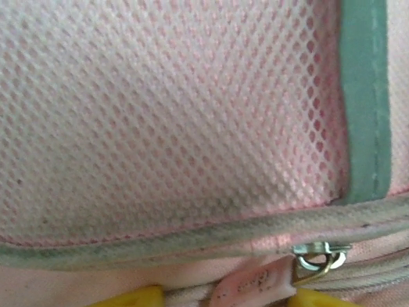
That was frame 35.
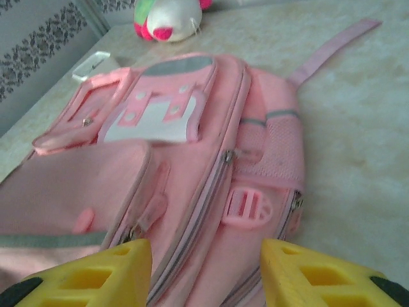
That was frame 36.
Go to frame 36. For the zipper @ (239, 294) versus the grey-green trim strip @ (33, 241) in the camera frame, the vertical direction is down.
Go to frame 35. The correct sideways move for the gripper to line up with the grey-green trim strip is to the right.
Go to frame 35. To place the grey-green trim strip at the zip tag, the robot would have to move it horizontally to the left in the image.
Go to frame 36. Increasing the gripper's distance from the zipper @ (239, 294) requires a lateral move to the left.
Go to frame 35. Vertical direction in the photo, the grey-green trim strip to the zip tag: down.
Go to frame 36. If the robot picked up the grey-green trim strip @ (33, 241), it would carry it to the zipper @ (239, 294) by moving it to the right in the frame.
